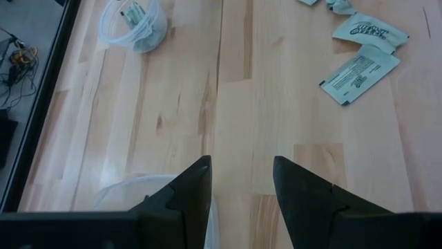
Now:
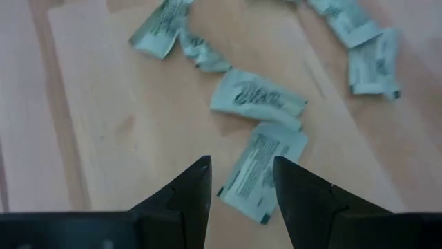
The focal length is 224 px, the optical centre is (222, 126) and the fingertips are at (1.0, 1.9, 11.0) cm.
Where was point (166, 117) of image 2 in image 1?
[302, 39]
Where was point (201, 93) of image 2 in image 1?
[329, 27]
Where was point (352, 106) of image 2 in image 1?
out of view
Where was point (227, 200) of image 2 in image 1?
[325, 88]
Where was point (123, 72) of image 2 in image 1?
[285, 12]
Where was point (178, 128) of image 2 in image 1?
[308, 46]
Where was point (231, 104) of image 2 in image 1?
[347, 34]
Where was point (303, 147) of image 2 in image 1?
[393, 67]
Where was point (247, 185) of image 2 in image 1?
[340, 82]
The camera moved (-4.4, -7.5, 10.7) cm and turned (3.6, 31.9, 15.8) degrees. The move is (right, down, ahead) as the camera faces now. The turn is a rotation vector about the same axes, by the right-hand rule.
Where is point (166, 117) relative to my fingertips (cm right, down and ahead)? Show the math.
Same point in image 1: (302, 39)
Lens distortion: small
Without the rotation = (302, 39) rotated by (-3.6, -31.9, -15.8) degrees = (150, 55)
Disparity in y = 55 - 117 = -62 px
Pixels from centre = 55 - 126 = -71 px
Depth = (focal length * move down - pixels from centre * move ahead) / disparity = (224 * (-7.5) - (-71) * 10.7) / (-62) = (-1680 - (-759.7)) / (-62) = -920.3 / (-62) = 14.8 cm
Right of the camera = (x - centre x) * depth / focal length = (166 - 222) * 14.8 / 224 = -3.7 cm
Down from the camera = (y - centre y) * depth / focal length = (117 - 126) * 14.8 / 224 = -0.6 cm
From the fingertips = (right, down, depth) - fingertips = (-3.7, -0.6, 14.8) - (1.0, 1.9, 11.0) = (-4.7, -2.5, 3.8) cm
If I closed now, would that point be between the fingertips? no
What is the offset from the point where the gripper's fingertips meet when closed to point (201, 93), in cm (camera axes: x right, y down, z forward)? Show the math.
Same point in image 1: (329, 27)
Lens distortion: small
Without the rotation = (329, 27) rotated by (-3.6, -31.9, -15.8) degrees = (172, 43)
Disparity in y = 43 - 93 = -50 px
Pixels from centre = 43 - 126 = -83 px
Depth = (focal length * move down - pixels from centre * move ahead) / disparity = (224 * (-7.5) - (-83) * 10.7) / (-50) = (-1680 - (-888.1)) / (-50) = -791.9 / (-50) = 15.8 cm
Right of the camera = (x - centre x) * depth / focal length = (201 - 222) * 15.8 / 224 = -1.5 cm
Down from the camera = (y - centre y) * depth / focal length = (93 - 126) * 15.8 / 224 = -2.3 cm
From the fingertips = (right, down, depth) - fingertips = (-1.5, -2.3, 15.8) - (1.0, 1.9, 11.0) = (-2.5, -4.2, 4.8) cm
If I closed now, would that point be between the fingertips? no
